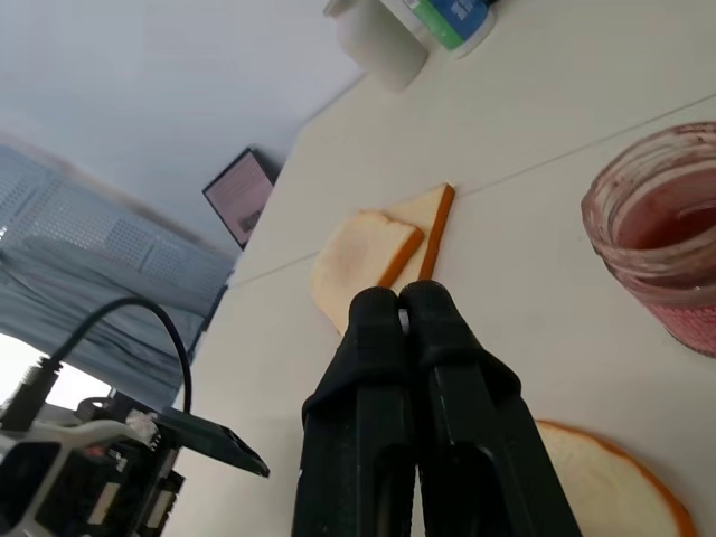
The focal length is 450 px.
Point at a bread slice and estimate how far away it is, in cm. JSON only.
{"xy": [364, 256], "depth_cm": 38.9}
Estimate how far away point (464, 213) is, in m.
0.351
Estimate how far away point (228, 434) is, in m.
0.217
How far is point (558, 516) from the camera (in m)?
0.054
